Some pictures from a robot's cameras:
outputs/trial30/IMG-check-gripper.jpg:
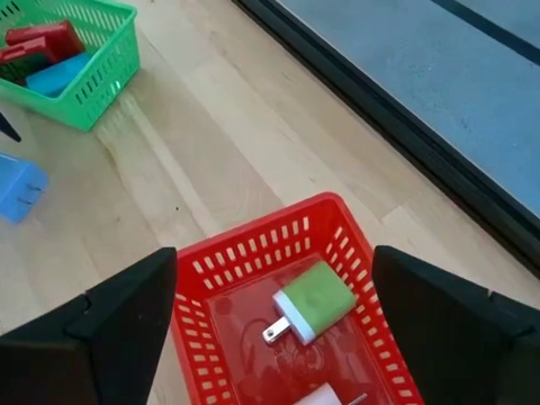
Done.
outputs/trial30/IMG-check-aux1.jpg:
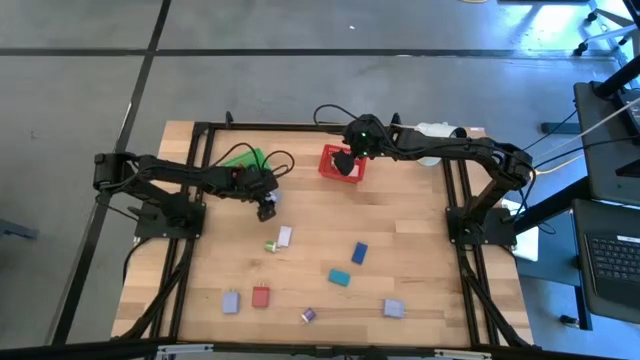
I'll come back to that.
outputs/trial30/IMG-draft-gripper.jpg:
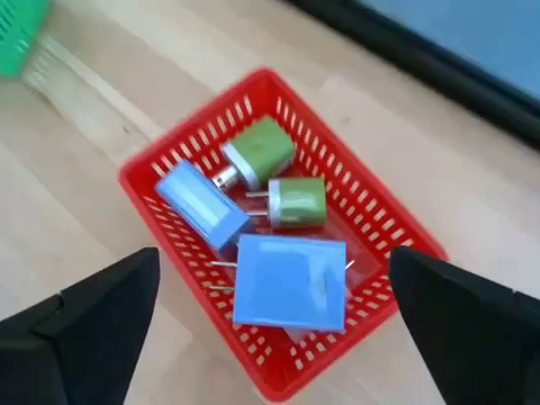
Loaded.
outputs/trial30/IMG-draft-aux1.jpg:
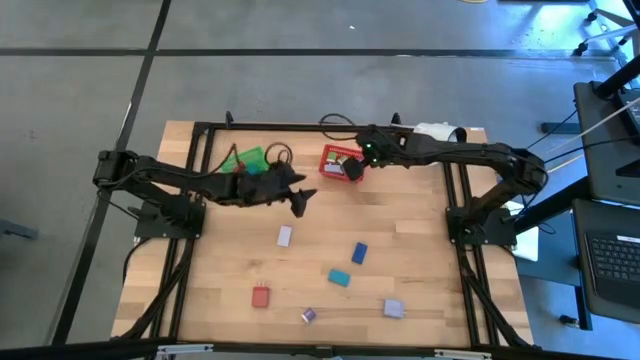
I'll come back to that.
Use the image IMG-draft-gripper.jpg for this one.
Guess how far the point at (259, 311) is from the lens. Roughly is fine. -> About 18 centimeters.
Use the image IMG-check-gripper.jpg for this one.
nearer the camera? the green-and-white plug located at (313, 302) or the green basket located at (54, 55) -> The green-and-white plug.
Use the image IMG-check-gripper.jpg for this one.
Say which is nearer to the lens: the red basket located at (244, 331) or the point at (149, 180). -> The red basket located at (244, 331).
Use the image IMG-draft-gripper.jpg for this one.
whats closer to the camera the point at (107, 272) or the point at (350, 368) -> The point at (107, 272).
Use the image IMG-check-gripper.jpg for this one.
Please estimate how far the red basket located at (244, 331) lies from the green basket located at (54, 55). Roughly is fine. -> About 31 centimeters.
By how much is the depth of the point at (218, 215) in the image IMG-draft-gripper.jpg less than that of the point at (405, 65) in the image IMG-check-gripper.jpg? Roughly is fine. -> 124 centimeters.
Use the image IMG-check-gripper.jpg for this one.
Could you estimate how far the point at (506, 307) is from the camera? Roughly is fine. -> About 7 centimeters.
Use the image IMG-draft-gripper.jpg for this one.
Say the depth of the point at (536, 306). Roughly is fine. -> About 7 centimeters.
